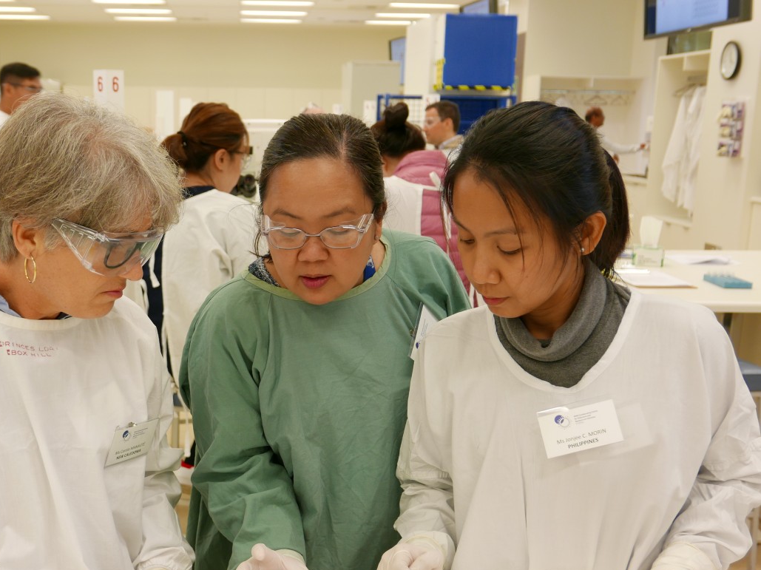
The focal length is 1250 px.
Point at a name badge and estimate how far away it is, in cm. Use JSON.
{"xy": [579, 428], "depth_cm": 159.6}
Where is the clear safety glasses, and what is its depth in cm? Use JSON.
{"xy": [325, 235], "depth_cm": 173.9}
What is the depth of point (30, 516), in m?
1.675
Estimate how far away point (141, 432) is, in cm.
176.8
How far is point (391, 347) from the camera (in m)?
1.863
